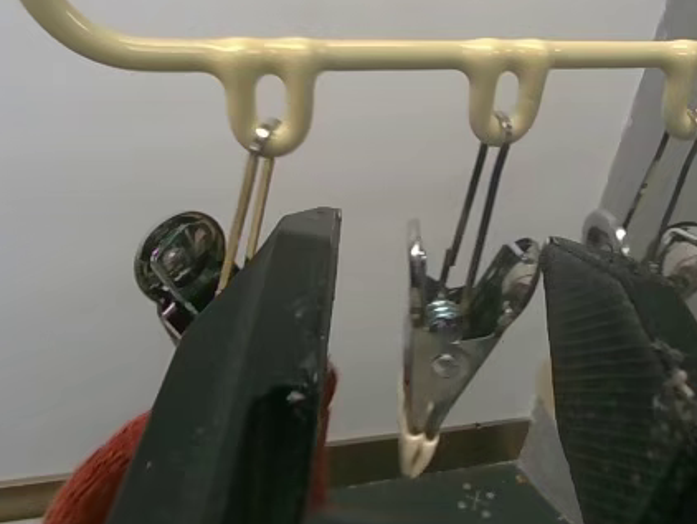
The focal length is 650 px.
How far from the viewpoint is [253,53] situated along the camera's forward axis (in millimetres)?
151

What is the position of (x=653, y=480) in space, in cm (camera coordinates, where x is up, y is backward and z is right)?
(-2.2, -6.5, 3.1)

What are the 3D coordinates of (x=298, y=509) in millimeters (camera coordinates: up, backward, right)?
(-23, -63, -5)

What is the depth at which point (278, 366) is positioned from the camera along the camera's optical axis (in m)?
0.066

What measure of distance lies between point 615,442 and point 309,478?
34 millimetres

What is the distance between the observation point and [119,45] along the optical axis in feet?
0.438

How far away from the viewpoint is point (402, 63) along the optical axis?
0.150 m

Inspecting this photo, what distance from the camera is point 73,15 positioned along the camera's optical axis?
128 mm

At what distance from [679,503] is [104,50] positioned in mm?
127

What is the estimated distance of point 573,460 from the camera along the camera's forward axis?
8.0 cm

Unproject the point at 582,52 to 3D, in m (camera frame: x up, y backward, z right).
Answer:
(0.054, -0.159, 0.060)

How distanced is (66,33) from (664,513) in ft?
0.426

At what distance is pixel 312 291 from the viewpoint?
7.7 cm

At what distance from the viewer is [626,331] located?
0.075 m

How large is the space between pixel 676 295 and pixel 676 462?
2.3 cm

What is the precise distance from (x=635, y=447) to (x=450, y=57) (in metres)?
0.106

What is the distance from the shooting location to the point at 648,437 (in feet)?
0.221
